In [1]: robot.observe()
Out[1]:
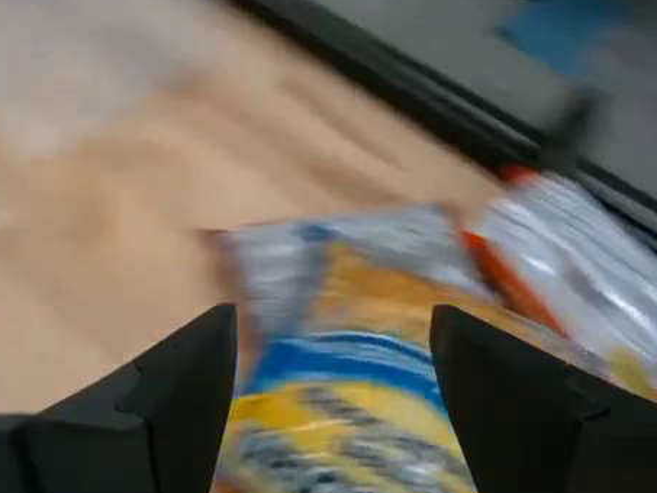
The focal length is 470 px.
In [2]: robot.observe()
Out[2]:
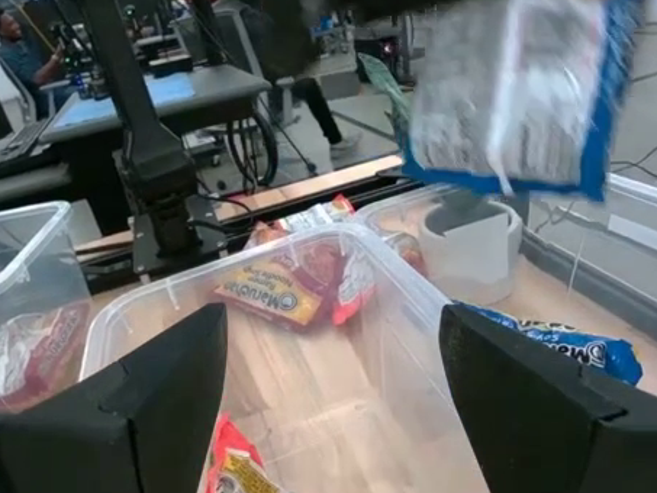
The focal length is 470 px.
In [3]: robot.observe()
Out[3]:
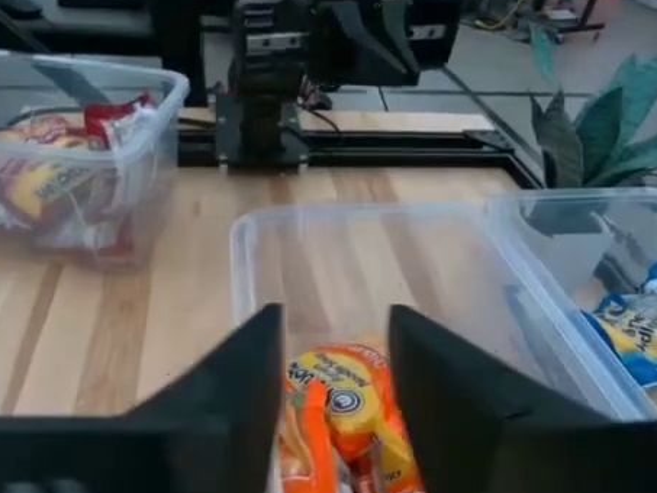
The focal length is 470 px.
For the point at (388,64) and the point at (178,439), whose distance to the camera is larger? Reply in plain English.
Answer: The point at (388,64) is the more distant one.
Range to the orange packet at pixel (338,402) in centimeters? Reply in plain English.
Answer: Maybe 29.5 centimetres.
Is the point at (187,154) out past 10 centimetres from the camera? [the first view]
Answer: Yes.
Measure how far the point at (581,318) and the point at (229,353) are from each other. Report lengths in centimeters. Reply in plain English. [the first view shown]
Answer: Around 20.1 centimetres, point to point.
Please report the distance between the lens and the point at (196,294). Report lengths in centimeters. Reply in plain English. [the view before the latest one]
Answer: I'd estimate 31.4 centimetres.
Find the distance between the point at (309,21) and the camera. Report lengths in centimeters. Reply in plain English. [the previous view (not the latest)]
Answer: About 19.8 centimetres.
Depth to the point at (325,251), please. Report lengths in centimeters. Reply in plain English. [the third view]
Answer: The camera is 35.5 centimetres from the point at (325,251).
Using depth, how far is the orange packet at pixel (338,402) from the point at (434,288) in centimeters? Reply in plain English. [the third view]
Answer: Around 15.0 centimetres.
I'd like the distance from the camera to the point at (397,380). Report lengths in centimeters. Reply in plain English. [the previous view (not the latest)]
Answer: Looks like 34.8 centimetres.
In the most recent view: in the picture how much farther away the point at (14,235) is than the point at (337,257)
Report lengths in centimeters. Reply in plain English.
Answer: Just about 7.4 centimetres.
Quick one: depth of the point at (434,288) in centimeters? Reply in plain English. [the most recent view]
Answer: 40.4 centimetres or so.
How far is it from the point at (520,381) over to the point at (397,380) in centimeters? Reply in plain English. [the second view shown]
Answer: Close to 28.0 centimetres.
